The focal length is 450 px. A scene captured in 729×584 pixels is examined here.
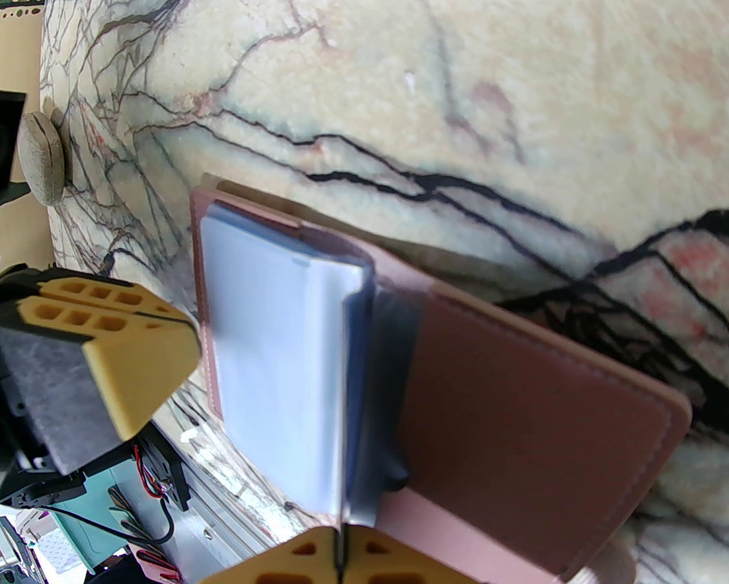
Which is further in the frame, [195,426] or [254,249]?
[195,426]

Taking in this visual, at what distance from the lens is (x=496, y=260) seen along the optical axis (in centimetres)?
8.6

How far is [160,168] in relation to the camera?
0.173 m

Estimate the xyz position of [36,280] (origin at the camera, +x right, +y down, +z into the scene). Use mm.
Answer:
(-122, -4, 132)

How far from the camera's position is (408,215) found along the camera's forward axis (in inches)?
3.85

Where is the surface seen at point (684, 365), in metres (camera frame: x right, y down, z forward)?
(0.059, 0.013, 0.064)

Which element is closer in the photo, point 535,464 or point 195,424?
point 535,464

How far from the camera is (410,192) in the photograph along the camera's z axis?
9.5 centimetres

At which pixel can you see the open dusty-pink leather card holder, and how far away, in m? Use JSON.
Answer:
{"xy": [523, 410], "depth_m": 0.082}

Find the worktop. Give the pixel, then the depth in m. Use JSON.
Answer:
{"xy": [523, 79], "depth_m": 0.071}

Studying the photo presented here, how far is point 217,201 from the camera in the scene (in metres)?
0.144

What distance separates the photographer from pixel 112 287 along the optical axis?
0.146 metres

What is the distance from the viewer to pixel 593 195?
69 mm

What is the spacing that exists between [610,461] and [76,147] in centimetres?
35.7

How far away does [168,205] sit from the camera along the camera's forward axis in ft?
0.577

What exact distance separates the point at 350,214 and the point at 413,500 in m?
0.078

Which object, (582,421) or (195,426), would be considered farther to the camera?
(195,426)

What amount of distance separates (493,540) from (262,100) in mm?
135

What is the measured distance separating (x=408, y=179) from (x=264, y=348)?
0.069 meters
